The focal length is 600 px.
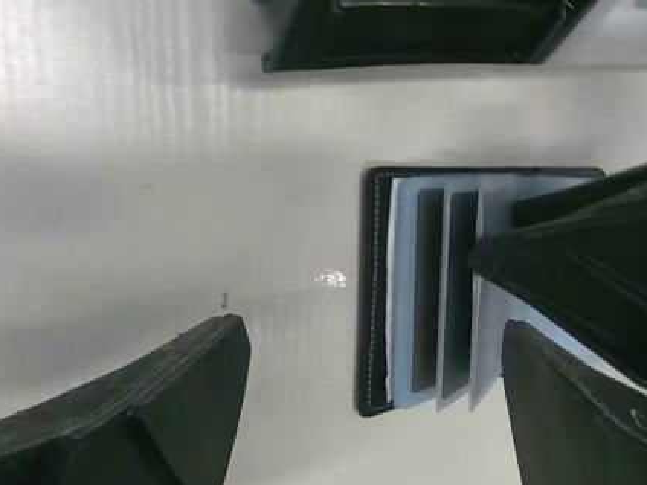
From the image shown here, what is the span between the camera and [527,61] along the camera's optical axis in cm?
22.4

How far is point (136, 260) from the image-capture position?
19.5 cm

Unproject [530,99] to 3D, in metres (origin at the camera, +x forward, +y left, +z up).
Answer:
(0.273, -0.097, 0.067)

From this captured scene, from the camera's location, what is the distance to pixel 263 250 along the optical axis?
21.7cm

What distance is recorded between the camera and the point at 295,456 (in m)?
0.238

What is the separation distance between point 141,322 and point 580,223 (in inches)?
5.89

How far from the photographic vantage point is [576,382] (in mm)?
93

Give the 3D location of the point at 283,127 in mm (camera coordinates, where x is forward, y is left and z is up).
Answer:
(213, 14, 40)

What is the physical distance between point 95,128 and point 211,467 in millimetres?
109

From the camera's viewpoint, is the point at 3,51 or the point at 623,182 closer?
the point at 3,51

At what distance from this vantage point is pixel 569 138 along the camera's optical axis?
0.293m

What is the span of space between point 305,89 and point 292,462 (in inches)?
5.67

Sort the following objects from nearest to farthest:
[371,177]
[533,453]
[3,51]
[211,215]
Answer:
1. [533,453]
2. [3,51]
3. [211,215]
4. [371,177]

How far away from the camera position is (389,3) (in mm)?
174

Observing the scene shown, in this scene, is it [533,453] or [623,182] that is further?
[623,182]

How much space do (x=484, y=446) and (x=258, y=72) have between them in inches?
8.37

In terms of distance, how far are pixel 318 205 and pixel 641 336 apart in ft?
0.402

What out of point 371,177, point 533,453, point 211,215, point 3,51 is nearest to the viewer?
point 533,453

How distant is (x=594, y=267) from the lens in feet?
0.643

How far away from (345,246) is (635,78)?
20.3 cm

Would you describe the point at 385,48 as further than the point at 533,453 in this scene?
Yes

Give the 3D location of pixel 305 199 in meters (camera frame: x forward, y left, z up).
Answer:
(0.222, 0.006, 0.016)

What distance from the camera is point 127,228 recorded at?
0.193 m
